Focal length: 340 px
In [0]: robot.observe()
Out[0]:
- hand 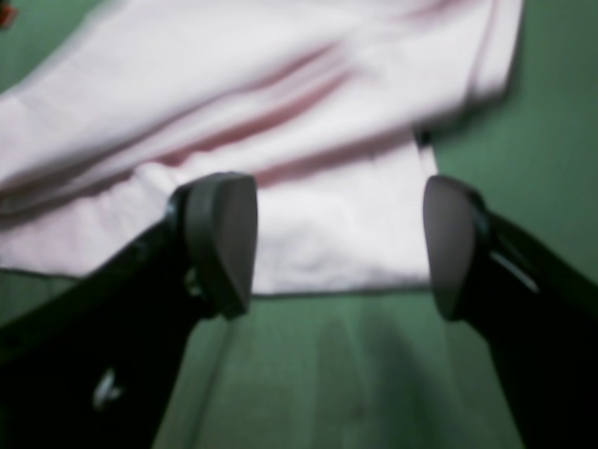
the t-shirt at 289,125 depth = 22.3cm.
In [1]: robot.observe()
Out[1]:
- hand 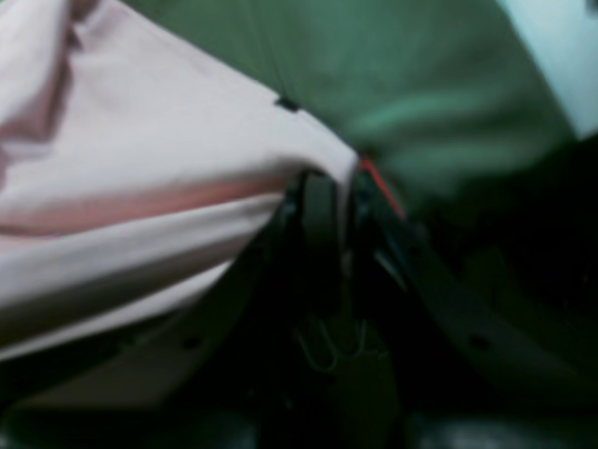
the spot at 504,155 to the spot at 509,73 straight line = 5.6cm.
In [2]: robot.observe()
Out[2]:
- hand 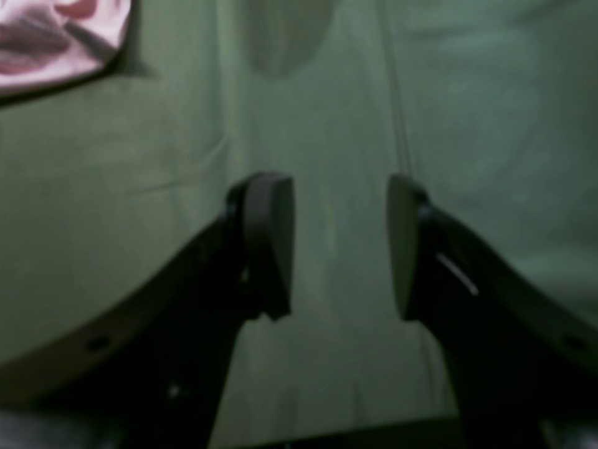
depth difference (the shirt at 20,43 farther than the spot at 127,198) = 4.9cm.
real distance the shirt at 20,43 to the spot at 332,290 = 34.2cm.
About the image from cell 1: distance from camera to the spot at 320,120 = 24.5cm.
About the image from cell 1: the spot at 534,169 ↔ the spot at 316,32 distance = 18.6cm.
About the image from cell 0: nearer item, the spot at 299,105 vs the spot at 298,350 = The spot at 298,350.
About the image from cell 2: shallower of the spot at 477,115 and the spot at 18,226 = The spot at 477,115.
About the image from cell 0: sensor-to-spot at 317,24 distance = 22.5cm.
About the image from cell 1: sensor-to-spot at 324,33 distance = 25.8cm.
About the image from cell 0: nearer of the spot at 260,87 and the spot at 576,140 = The spot at 576,140.
